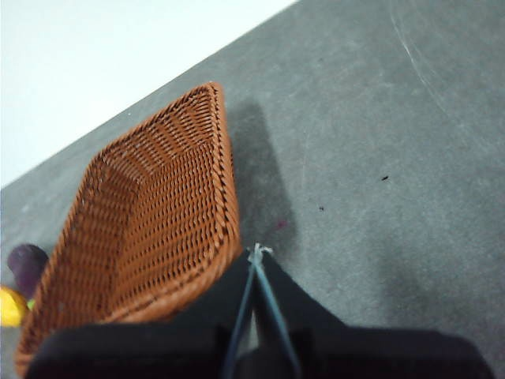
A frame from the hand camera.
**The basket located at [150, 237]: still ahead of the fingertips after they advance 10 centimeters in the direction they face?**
Yep

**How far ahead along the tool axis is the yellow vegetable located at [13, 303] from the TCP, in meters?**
0.197 meters

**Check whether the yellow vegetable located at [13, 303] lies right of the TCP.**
Nope

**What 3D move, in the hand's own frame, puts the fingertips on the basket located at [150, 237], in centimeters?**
Left 10.9 centimeters, then down 10.3 centimeters, then forward 20.1 centimeters

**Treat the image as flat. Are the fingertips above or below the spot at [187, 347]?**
Above

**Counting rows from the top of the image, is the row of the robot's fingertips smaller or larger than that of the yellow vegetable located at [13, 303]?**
Smaller

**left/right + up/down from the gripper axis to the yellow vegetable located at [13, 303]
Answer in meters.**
Left 0.263 meters, then down 0.181 meters

